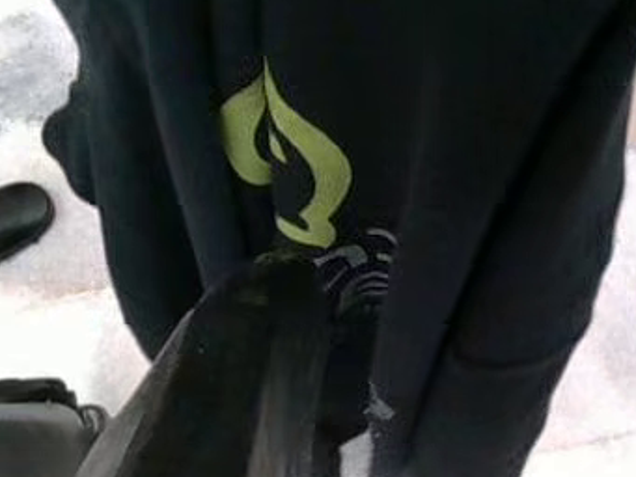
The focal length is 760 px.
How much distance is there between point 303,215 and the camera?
0.431 feet

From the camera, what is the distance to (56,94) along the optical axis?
841 millimetres

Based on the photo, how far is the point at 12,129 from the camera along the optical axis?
2.721 ft

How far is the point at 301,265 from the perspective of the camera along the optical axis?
0.088 metres

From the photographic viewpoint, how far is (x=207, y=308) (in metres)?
0.078

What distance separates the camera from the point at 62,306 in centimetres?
78.3

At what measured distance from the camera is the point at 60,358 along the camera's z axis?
76.9 centimetres

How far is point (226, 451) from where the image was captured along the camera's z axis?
60 mm
